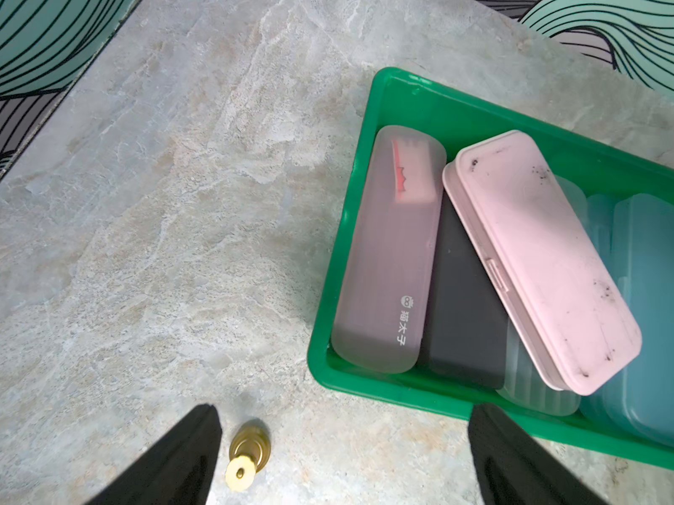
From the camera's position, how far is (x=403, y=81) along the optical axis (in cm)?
25.0

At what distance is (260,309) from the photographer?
0.24m

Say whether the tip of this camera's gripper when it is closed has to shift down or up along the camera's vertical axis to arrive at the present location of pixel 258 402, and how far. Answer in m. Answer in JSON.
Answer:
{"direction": "down", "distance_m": 0.059}

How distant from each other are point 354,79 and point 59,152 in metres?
0.28

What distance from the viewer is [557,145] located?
0.861 ft

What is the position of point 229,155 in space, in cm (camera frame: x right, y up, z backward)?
(-10.1, 8.6, -27.2)

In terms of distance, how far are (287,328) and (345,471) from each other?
0.11 m

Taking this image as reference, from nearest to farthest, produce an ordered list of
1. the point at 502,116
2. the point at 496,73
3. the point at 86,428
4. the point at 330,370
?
the point at 330,370
the point at 86,428
the point at 502,116
the point at 496,73

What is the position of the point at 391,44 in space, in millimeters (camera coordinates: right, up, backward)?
(66, 232, -336)

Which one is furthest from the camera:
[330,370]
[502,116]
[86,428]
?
[502,116]

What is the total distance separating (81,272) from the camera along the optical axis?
23.2cm

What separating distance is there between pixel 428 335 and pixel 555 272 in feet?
0.39

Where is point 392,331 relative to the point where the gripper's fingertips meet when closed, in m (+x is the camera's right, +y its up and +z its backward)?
(0.041, -0.009, -0.131)

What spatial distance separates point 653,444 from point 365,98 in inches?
14.60

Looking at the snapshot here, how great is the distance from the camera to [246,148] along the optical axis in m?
0.28

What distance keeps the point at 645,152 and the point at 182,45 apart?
569 mm

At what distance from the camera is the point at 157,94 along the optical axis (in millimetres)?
279

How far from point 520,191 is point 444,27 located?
24.9 cm

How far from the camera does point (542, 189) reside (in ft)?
0.82

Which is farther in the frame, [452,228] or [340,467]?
[452,228]

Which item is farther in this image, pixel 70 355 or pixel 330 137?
pixel 330 137

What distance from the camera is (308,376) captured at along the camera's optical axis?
0.23 meters

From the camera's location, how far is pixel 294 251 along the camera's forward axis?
0.843ft

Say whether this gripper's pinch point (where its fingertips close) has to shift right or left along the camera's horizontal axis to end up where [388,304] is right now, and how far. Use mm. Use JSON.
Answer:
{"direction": "right", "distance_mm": 39}

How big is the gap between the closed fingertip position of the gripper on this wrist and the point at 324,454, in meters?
0.16

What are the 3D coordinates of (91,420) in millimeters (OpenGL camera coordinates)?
(-177, -113, -208)

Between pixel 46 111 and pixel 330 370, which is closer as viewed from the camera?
pixel 330 370
